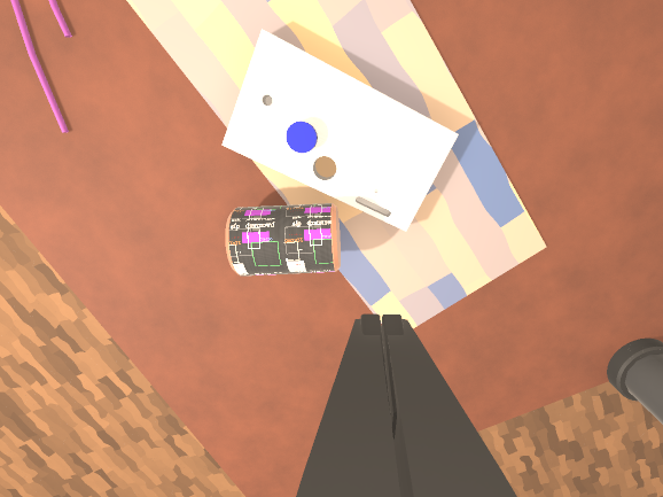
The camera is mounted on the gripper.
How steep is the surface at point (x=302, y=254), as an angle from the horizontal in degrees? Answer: 8
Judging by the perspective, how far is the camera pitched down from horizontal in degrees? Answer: 71
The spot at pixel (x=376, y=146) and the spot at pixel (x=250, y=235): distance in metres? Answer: 0.16
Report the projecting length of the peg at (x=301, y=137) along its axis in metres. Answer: 0.01
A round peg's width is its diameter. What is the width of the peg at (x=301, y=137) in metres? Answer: 0.03
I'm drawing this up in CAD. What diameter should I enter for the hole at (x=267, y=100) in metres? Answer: 0.01
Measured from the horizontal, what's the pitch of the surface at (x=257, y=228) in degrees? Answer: 36
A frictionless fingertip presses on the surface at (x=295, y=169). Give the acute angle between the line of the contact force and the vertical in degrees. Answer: 0
